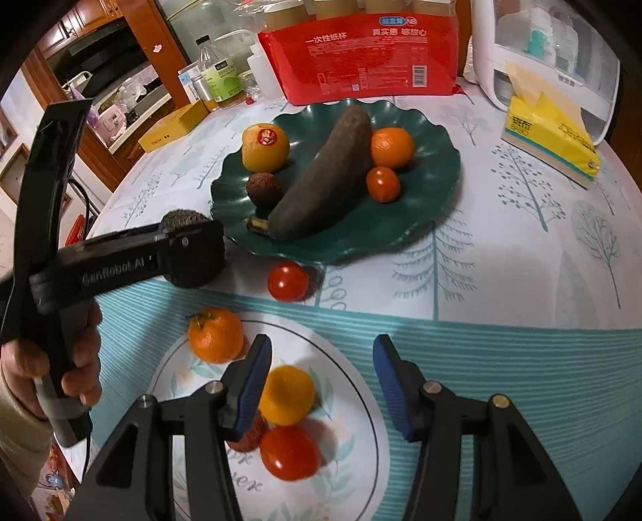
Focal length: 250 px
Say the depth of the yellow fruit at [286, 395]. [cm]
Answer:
12.0
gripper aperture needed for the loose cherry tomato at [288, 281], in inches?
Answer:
1.2
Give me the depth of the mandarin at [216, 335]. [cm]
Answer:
14.0
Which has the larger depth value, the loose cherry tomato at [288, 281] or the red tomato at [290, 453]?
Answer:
loose cherry tomato
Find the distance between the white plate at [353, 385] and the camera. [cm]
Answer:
13.8
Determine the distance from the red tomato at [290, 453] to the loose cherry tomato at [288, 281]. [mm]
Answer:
105
